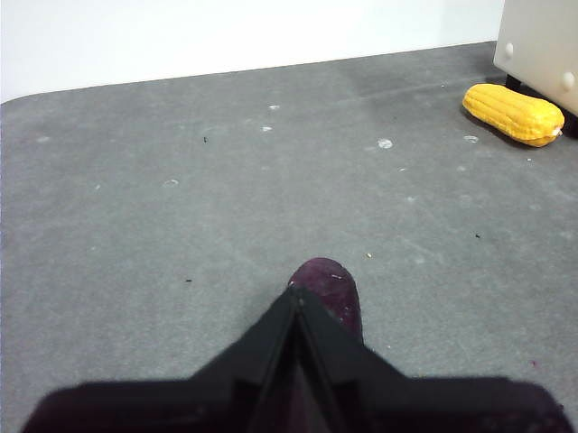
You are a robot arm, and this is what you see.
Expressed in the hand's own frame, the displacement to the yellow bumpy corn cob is 9 inches to the right, 1 inch up and 12 inches forward.
